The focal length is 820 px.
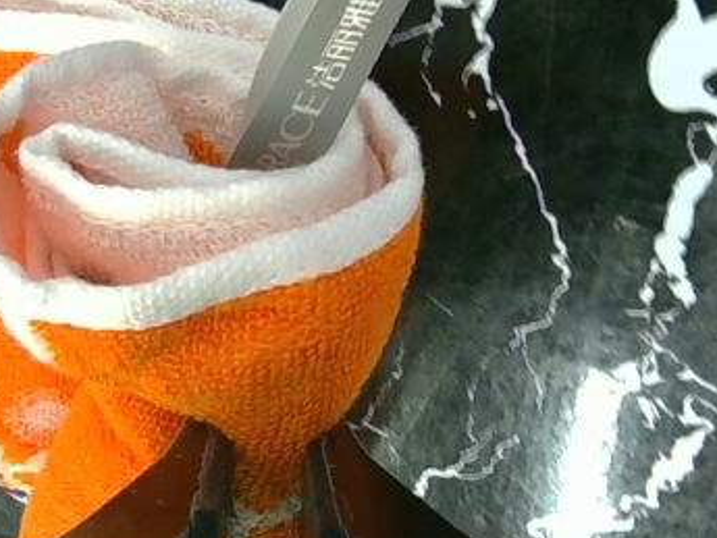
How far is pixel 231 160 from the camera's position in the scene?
11.7 centimetres

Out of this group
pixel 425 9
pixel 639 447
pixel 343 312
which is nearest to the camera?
pixel 343 312

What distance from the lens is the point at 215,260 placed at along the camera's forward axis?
0.323 ft

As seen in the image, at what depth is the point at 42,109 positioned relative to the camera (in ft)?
0.37

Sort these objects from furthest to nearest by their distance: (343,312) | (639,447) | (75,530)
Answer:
1. (639,447)
2. (343,312)
3. (75,530)

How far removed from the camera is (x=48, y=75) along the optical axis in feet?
0.37

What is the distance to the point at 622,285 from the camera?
14.3cm

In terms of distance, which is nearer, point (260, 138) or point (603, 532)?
point (260, 138)

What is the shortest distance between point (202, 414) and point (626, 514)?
4.04 inches

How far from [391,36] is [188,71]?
32mm

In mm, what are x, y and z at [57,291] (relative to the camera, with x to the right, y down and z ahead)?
(-37, 3, 96)

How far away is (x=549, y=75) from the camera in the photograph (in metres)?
0.13

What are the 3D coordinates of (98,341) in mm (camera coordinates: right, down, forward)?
(-32, 9, 99)

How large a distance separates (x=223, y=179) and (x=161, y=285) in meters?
0.02

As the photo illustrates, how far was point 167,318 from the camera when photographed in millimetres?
98

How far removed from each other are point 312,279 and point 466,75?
48 millimetres

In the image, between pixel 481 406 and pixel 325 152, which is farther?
pixel 481 406

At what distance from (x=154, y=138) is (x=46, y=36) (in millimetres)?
29

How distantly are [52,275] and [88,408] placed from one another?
0.04 meters

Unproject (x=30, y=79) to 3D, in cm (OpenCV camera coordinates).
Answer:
(-4.6, -2.7, 11.1)

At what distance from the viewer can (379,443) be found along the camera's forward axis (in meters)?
0.18

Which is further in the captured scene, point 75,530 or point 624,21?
point 624,21

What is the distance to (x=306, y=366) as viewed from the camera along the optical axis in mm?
108
